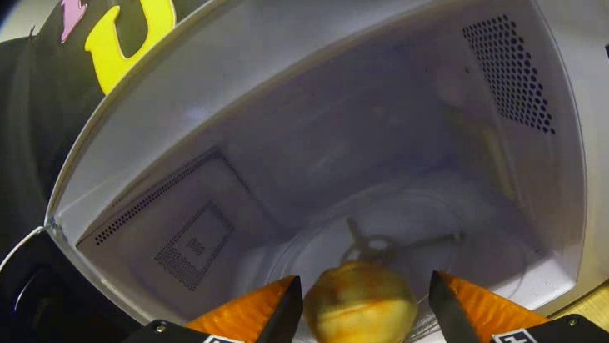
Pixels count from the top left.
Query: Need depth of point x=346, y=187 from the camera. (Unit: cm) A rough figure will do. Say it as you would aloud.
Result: thirty centimetres
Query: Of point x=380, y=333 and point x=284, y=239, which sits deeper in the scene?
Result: point x=284, y=239
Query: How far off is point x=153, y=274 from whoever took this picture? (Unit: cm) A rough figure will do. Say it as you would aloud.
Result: seventeen centimetres
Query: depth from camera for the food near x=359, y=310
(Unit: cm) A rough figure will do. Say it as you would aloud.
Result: eleven centimetres
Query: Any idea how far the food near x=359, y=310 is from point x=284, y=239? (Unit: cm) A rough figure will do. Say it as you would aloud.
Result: twenty centimetres
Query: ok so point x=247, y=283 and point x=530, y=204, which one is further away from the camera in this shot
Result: point x=247, y=283
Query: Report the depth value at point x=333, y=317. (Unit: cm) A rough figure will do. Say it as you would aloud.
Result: twelve centimetres
